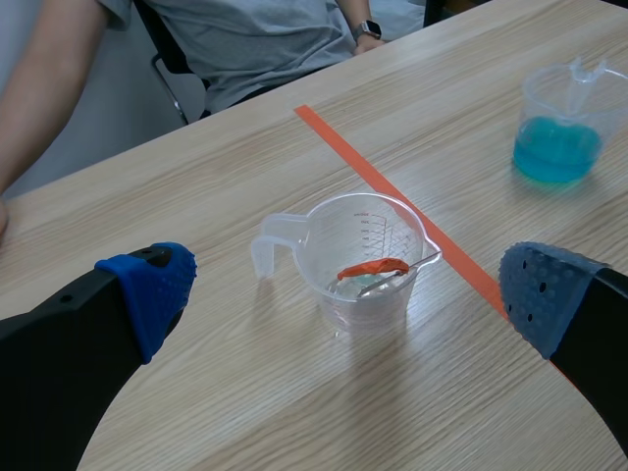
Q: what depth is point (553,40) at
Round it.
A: 55 cm
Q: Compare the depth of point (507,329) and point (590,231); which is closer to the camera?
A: Point (507,329)
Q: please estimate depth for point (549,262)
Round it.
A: 9 cm
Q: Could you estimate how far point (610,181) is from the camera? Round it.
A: 39 cm
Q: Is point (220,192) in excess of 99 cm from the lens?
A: No
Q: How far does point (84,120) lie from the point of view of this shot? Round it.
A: 77 cm
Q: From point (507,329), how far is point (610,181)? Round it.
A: 21 cm
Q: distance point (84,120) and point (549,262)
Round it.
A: 89 cm
